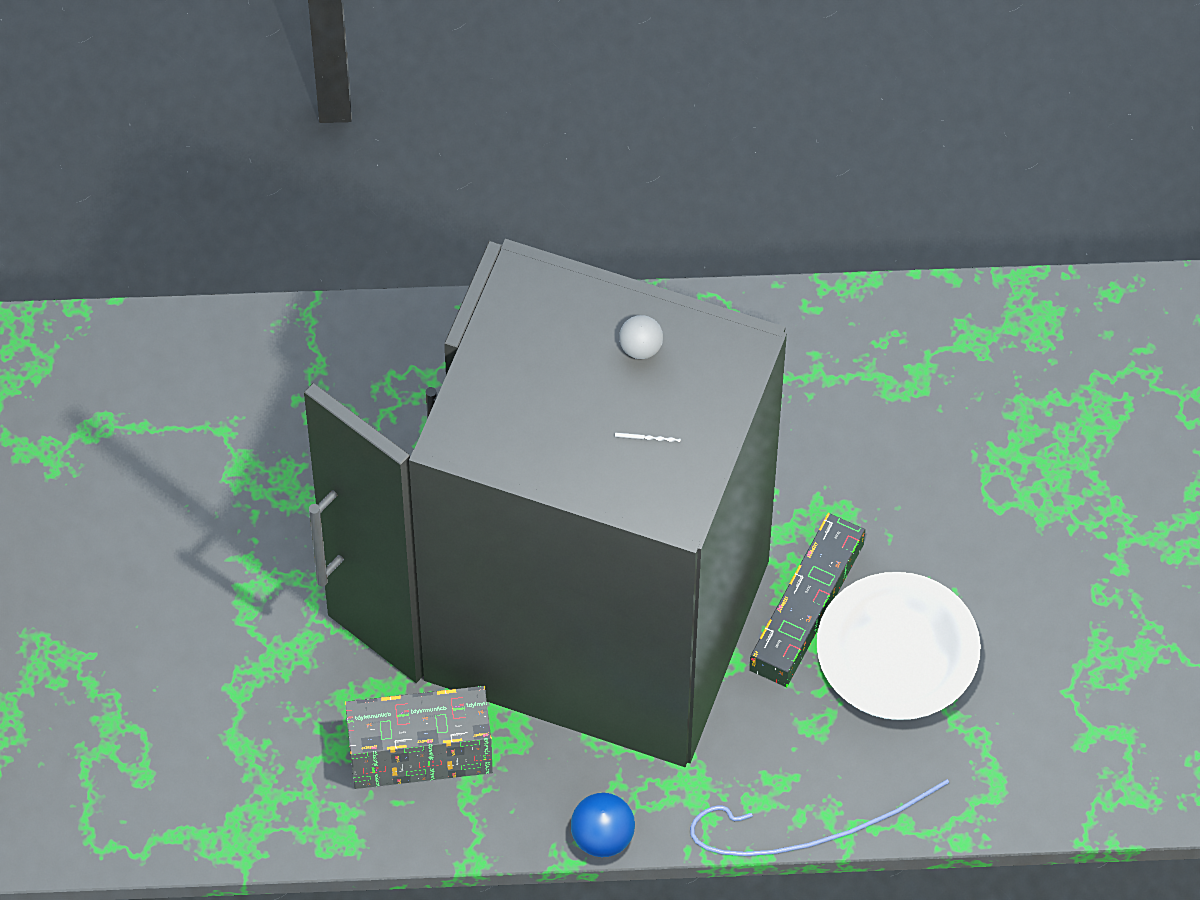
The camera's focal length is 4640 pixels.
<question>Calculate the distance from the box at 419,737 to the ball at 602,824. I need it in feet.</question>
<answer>0.7</answer>
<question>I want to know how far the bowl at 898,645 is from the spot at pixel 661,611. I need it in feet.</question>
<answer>1.5</answer>
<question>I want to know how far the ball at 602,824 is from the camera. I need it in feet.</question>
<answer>15.6</answer>
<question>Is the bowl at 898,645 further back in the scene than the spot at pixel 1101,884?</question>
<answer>Nope</answer>
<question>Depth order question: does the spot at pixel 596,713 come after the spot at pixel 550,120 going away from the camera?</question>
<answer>Nope</answer>
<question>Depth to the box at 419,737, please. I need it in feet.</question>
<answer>15.7</answer>
